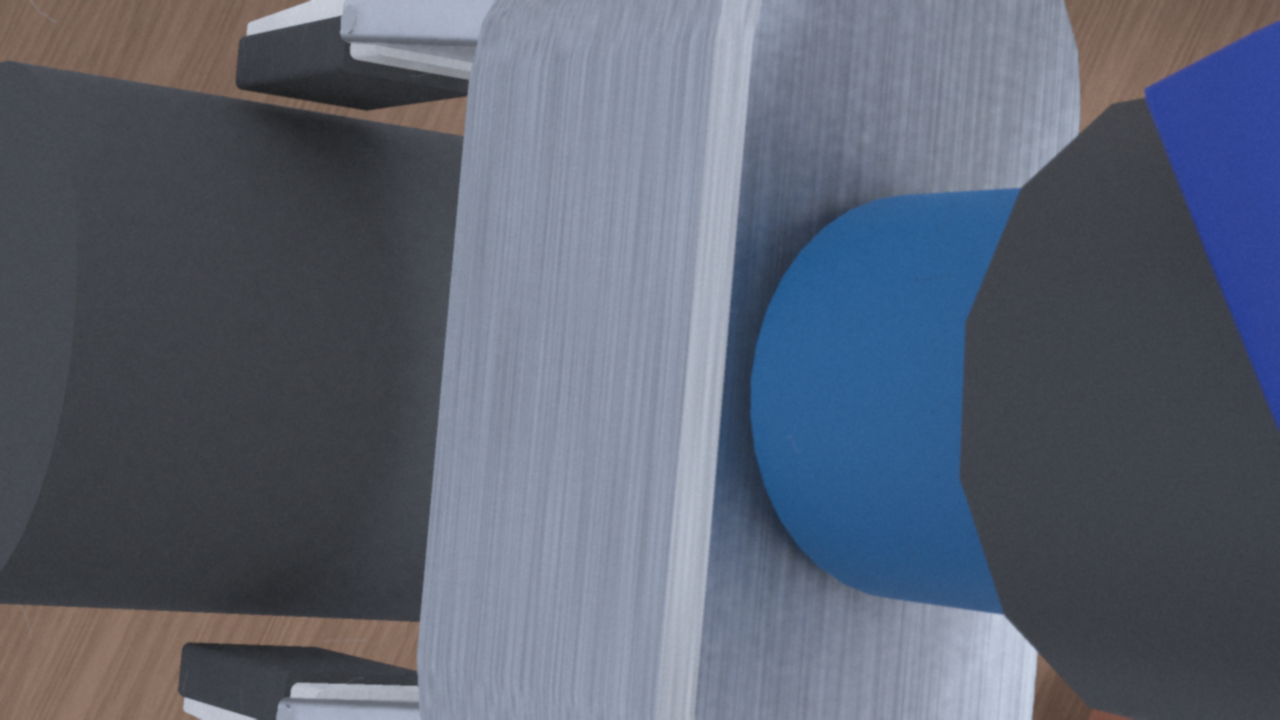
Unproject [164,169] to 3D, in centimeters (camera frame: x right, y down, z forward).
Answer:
(-7.4, -3.0, 39.9)

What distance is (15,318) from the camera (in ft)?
1.321

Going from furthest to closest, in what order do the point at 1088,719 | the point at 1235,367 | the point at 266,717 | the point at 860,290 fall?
the point at 1088,719
the point at 266,717
the point at 860,290
the point at 1235,367

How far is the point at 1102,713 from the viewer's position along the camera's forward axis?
0.741 metres

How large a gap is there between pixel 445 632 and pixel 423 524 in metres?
0.103

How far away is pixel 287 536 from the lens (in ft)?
1.357

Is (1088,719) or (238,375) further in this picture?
(1088,719)

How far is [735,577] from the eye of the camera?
28.4cm

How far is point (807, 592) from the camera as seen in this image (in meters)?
0.290

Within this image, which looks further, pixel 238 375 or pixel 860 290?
pixel 238 375

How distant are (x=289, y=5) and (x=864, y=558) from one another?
0.517 metres

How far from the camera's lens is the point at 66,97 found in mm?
402

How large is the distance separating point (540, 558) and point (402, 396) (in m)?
0.112

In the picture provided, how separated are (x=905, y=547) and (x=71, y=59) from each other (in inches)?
21.33

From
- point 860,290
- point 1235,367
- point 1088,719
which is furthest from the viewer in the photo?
point 1088,719

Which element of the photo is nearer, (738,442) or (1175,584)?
(1175,584)

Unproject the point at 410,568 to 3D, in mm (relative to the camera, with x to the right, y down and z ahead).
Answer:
(-39, 35, 431)

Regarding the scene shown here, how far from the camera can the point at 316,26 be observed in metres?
0.404

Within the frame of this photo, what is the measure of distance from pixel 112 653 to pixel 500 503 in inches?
18.45

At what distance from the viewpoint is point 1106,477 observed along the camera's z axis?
0.730 ft

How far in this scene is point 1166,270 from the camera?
22.1 centimetres

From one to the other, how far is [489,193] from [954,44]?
0.063 meters

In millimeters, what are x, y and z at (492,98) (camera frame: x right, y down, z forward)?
(-19, -33, 325)
